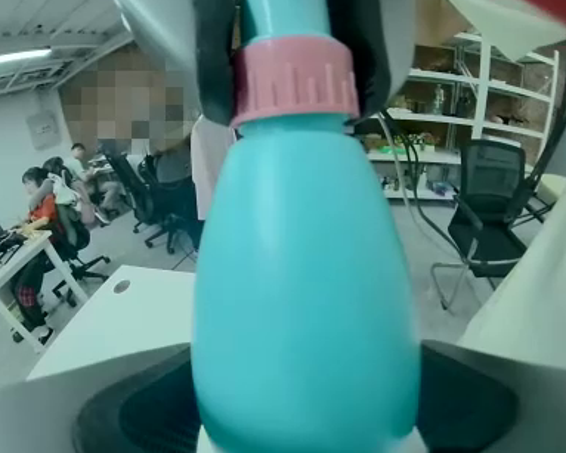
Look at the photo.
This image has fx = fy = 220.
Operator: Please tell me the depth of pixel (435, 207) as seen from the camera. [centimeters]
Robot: ~235.2 cm
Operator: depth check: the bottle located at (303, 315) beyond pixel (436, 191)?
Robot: No
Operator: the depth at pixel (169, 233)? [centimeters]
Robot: ~233.4 cm
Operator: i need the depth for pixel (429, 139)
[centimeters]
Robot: ~218.1 cm
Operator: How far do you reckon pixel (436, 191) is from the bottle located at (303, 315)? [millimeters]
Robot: ~2898 mm
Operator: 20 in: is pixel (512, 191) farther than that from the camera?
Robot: Yes
